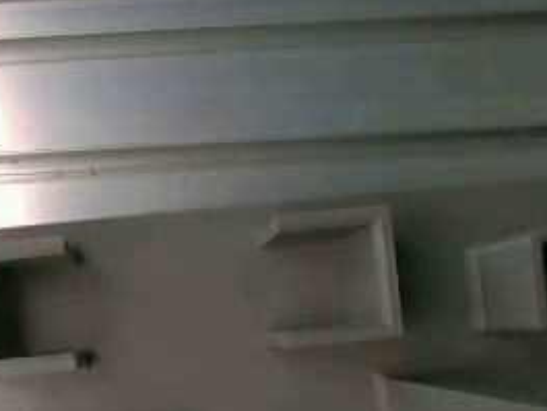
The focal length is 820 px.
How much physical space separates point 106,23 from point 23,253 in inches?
3.73

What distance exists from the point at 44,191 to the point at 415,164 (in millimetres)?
127

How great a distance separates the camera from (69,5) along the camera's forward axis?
28.3 centimetres

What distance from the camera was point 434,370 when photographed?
27.6 centimetres

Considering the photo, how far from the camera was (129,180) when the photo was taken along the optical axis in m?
0.277

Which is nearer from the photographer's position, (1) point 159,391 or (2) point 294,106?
(1) point 159,391

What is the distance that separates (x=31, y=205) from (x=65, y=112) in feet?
0.110

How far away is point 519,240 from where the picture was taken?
252 millimetres

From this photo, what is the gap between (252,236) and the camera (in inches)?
10.73

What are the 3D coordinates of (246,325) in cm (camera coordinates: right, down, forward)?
(-0.9, 4.0, 26.9)

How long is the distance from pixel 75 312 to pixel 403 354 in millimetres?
110

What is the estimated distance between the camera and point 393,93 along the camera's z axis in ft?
0.965

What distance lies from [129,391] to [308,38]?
135mm

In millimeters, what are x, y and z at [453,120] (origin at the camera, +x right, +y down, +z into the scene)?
(60, -28, 296)

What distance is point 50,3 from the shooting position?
0.282 metres

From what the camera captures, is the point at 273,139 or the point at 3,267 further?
the point at 273,139

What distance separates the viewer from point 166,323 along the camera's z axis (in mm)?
265

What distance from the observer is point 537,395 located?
28.0 centimetres

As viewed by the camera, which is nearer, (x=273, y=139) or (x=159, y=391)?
(x=159, y=391)

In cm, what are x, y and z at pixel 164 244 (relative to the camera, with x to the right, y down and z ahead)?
(-3.6, 1.3, 26.8)

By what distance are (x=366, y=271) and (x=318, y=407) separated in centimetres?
5.1
